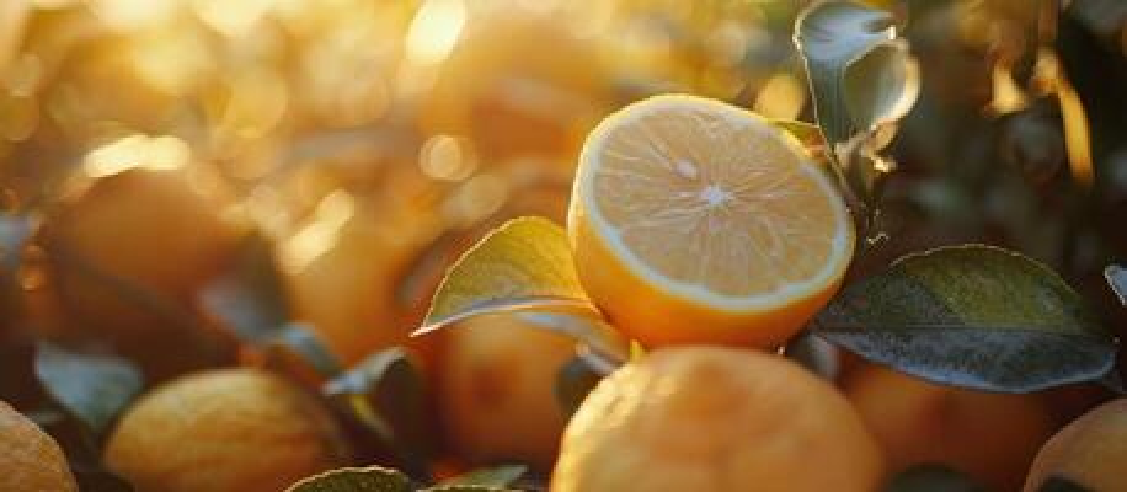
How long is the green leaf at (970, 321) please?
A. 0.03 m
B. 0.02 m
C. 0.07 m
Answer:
C
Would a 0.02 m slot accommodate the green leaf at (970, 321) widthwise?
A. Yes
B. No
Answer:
B
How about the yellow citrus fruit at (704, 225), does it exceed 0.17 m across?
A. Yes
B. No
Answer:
B
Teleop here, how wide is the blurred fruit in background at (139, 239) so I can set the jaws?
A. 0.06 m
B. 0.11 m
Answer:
A
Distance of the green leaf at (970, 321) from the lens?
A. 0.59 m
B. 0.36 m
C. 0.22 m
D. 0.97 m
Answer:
A
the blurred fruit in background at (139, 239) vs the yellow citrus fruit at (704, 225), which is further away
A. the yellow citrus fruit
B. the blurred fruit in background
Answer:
B
